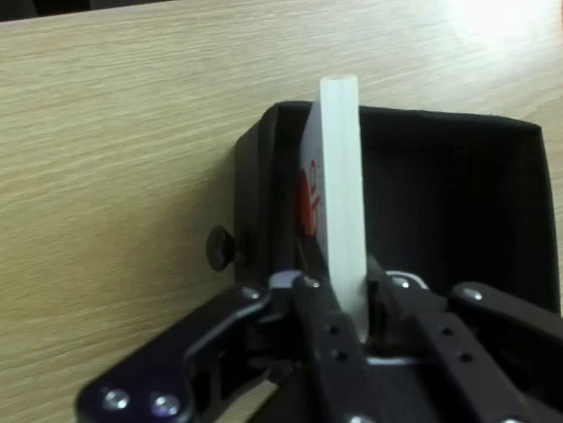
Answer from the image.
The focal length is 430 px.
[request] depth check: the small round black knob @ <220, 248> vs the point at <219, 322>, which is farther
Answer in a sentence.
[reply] The farther one is the small round black knob @ <220, 248>.
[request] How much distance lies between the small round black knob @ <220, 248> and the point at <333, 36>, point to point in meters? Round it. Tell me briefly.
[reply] Roughly 0.17 meters in a straight line.
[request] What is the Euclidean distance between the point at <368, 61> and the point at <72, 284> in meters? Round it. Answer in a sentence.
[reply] My estimate is 0.23 meters.
